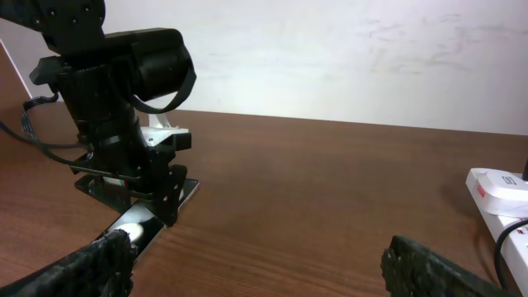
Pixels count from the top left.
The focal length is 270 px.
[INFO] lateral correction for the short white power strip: right
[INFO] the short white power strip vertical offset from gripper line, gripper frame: down: 130 mm
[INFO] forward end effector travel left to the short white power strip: 127 mm
